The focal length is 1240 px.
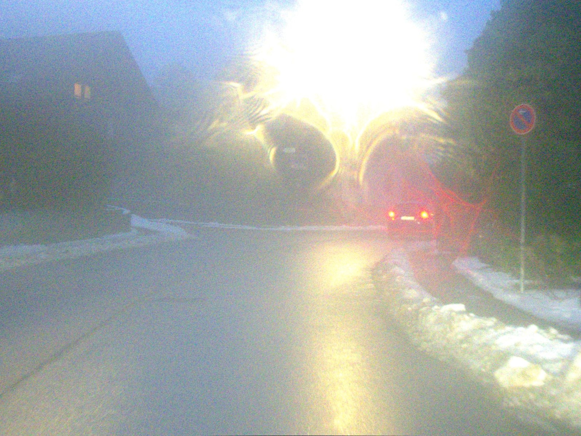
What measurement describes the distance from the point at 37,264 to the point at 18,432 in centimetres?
1681

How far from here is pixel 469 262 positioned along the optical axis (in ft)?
86.9

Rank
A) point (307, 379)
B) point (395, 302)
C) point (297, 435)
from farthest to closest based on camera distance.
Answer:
1. point (395, 302)
2. point (307, 379)
3. point (297, 435)

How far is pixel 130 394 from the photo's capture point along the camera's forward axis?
9286 millimetres

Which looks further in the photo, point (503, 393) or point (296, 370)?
point (296, 370)

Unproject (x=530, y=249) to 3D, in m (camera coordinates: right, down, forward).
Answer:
(3.39, 0.43, 17.54)

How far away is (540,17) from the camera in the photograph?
1095 inches

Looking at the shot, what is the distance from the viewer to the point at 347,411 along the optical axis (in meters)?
8.91

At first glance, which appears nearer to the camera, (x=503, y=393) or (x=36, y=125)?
(x=503, y=393)

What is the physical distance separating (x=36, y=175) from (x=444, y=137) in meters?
9.97

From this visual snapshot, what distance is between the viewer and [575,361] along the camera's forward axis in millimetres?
9889

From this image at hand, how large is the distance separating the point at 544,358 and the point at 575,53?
18.2 metres

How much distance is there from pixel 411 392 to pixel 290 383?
1046 millimetres

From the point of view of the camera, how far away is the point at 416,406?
918 cm

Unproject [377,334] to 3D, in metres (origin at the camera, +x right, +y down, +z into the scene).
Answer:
(0.93, 1.24, 13.31)

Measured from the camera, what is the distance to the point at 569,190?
17.6 meters

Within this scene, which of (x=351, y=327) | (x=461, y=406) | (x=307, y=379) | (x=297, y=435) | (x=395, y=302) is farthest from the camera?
(x=395, y=302)

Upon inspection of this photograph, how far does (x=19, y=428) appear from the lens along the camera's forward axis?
318 inches

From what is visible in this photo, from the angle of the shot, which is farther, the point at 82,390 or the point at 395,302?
the point at 395,302

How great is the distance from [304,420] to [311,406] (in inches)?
20.3

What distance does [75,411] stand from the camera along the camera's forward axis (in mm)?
8531

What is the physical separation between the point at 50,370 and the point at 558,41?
1915cm

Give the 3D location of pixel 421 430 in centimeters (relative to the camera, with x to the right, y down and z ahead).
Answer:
(87, 141, 831)
